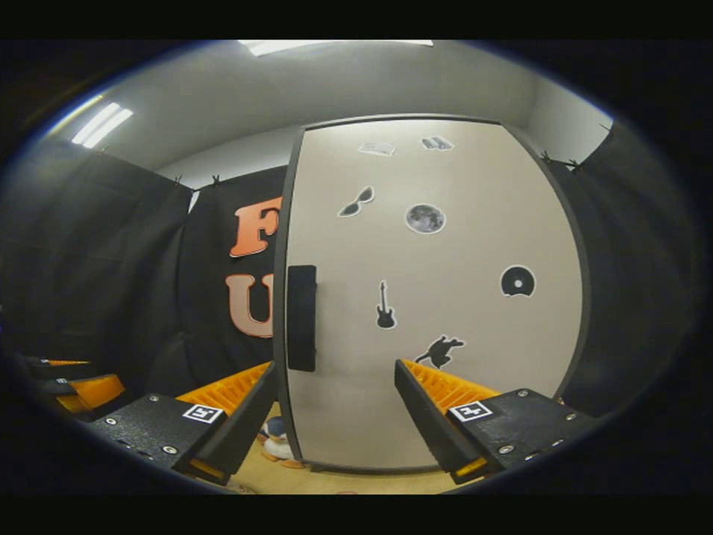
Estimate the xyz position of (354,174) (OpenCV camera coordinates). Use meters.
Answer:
(0.000, -0.145, 0.301)

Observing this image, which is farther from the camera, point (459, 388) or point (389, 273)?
point (389, 273)

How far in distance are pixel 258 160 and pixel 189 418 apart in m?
1.748

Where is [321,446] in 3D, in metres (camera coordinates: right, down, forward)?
(-0.034, 0.239, 0.201)

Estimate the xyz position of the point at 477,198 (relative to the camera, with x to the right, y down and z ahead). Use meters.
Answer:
(0.155, -0.098, 0.260)

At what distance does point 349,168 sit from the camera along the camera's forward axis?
1.006 ft

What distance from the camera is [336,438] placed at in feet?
0.666

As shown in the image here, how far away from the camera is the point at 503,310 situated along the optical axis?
21.9 centimetres

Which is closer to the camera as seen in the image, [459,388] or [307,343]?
[459,388]

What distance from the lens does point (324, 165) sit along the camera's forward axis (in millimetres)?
315

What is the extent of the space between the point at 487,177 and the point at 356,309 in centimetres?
26.1

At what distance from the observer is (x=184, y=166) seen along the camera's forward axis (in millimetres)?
1421

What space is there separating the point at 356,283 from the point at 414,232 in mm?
93

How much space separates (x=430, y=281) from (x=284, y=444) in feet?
1.497

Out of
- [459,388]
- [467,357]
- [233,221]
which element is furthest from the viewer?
[233,221]

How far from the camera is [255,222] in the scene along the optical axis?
0.644m

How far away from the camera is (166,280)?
0.659 metres

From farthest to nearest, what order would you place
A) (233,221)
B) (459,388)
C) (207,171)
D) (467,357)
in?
(207,171) > (233,221) > (467,357) > (459,388)

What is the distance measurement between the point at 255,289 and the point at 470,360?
56.7 cm

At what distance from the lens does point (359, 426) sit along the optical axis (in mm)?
206

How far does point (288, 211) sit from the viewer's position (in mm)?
299

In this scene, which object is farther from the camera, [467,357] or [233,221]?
[233,221]

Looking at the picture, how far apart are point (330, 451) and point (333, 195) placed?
36.7 centimetres
